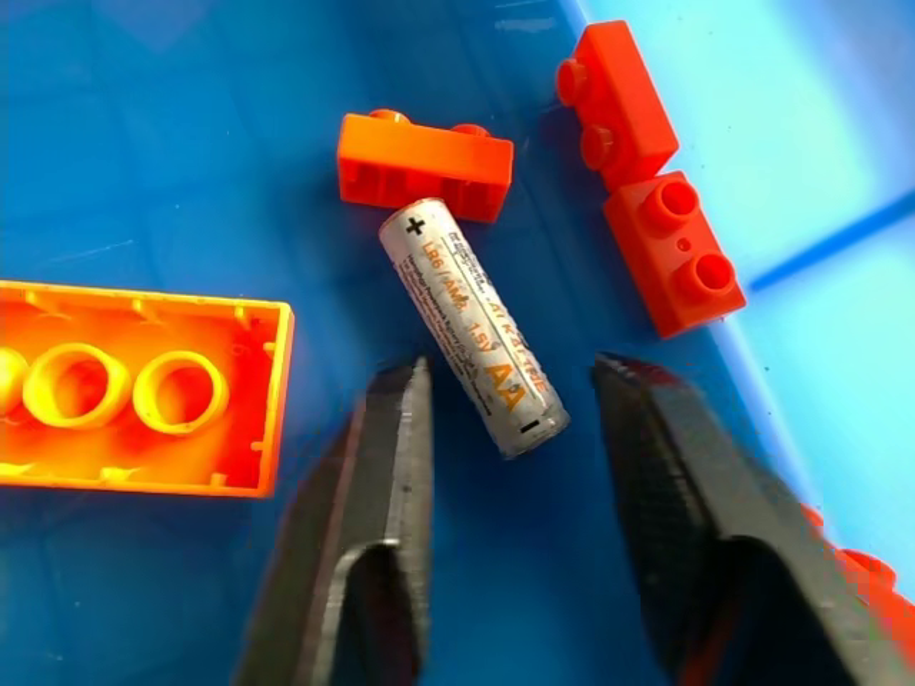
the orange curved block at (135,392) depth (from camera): 9 centimetres
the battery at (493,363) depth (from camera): 10 centimetres
